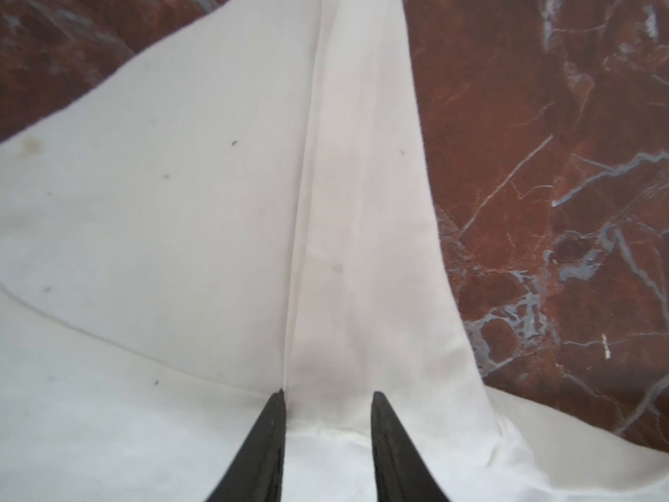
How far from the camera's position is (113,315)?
0.317ft

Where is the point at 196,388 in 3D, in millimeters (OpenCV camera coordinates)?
(-51, 47, 102)

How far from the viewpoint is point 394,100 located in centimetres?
11.0

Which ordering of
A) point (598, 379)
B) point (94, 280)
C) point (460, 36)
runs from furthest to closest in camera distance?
point (598, 379), point (460, 36), point (94, 280)

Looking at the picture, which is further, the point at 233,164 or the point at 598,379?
the point at 598,379

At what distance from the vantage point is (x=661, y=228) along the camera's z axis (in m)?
0.141

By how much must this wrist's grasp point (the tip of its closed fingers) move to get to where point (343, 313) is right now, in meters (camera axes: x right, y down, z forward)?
(0.006, -0.028, 0.013)

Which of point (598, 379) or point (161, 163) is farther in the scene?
point (598, 379)

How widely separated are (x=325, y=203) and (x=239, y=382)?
0.231ft

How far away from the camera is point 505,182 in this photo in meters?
0.123

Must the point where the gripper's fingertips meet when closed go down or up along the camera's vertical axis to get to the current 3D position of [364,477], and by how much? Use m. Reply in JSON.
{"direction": "down", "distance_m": 0.035}

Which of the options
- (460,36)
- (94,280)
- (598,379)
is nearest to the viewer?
(94,280)

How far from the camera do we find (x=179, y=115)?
0.097 metres

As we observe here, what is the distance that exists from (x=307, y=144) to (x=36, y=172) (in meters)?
0.090

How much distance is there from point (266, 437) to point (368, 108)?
0.351 feet

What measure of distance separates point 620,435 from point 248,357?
185mm

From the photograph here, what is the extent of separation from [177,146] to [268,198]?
3.5cm

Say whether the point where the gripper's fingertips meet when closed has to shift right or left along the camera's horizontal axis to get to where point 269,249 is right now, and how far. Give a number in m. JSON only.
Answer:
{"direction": "left", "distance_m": 0.021}

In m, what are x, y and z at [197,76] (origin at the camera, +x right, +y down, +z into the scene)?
(-0.048, -0.057, 0.097)

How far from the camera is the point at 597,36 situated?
128 mm

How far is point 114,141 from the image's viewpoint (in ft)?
0.307

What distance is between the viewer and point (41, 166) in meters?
0.090

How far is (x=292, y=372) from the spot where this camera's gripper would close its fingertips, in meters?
0.019

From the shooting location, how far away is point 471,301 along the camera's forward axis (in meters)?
0.124

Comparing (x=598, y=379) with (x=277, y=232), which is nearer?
(x=277, y=232)

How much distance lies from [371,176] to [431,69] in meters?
0.049

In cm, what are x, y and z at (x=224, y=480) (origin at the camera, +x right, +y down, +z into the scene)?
(-2.4, 4.7, 6.1)
